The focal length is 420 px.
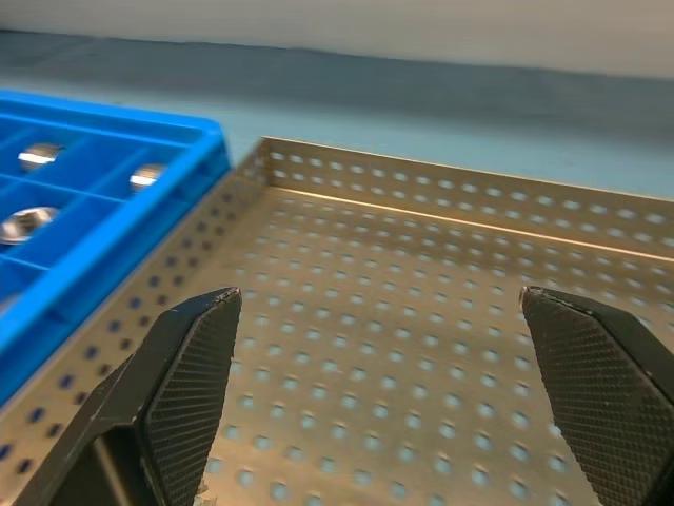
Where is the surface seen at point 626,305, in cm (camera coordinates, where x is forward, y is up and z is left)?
(24.5, -2.9, -17.5)

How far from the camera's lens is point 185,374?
0.071 metres

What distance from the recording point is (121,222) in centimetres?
22.9

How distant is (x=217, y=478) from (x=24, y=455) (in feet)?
0.288

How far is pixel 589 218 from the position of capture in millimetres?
264

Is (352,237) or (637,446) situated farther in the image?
(352,237)

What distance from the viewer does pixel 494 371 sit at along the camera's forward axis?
0.216 m

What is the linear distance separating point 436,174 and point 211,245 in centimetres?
16.1

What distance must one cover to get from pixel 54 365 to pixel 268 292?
116 mm

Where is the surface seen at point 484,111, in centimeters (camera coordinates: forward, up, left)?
(42.1, 14.7, -15.7)

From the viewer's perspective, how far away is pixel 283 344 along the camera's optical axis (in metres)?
0.234

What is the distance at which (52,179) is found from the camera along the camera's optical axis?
292 millimetres

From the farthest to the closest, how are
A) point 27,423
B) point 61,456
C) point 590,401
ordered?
point 27,423 → point 590,401 → point 61,456

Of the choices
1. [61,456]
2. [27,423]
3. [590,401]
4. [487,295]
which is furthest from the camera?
[487,295]

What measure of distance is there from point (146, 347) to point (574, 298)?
0.084m

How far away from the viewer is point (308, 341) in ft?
0.769

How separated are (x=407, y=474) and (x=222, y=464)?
82 millimetres

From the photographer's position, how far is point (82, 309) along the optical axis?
0.214 metres

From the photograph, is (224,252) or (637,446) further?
(224,252)

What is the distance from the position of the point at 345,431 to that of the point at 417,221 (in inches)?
6.26

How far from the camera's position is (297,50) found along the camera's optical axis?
519mm

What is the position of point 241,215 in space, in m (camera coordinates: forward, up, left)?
(0.310, 0.030, 0.066)
